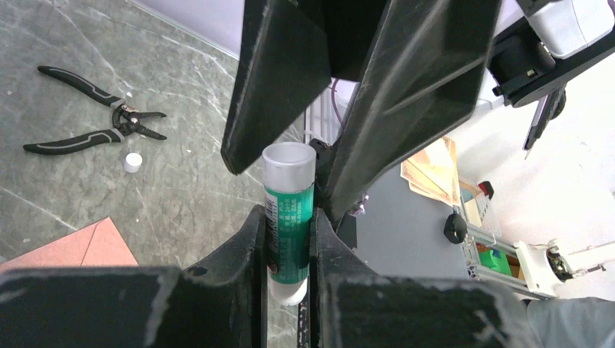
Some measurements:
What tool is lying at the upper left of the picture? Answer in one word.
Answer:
Pliers
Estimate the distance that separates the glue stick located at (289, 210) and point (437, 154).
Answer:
I get 89.9 centimetres.
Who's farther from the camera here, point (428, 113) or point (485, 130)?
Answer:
Point (485, 130) is farther.
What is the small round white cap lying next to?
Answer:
It is next to the tool with black handles on the grey surface.
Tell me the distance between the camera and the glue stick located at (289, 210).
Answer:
Close to 11.7 centimetres.
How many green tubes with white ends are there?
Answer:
Just one
